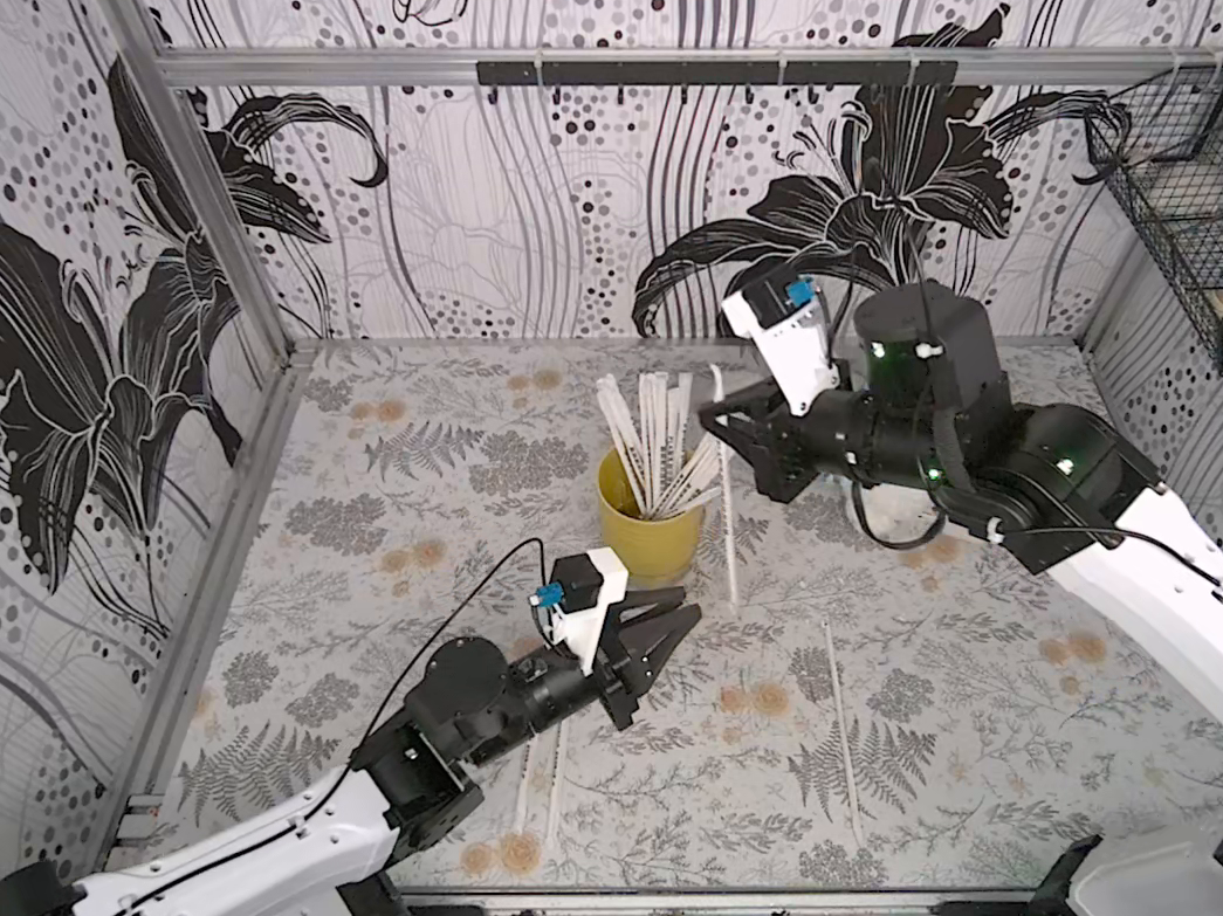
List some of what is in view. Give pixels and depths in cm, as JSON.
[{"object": "black hook rail", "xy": [486, 73], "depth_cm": 92.1}, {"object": "horizontal aluminium back bar", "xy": [698, 66], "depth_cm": 95.1}]
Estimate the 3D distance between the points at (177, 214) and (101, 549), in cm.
40.3
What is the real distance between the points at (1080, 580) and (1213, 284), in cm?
58.3
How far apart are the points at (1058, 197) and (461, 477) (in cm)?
84.9
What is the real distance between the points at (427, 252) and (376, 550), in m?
0.407
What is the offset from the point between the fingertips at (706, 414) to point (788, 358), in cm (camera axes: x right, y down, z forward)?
4.6, -3.6, -9.8
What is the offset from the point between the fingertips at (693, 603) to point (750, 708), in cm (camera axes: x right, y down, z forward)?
7.2, 15.3, 20.0
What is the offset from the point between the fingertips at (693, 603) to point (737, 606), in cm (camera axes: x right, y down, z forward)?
6.6, 6.1, 27.1
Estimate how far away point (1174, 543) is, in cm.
43.6
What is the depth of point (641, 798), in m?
0.845
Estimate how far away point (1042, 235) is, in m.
1.147
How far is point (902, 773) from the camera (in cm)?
85.4
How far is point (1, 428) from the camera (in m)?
0.740
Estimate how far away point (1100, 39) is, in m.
0.942
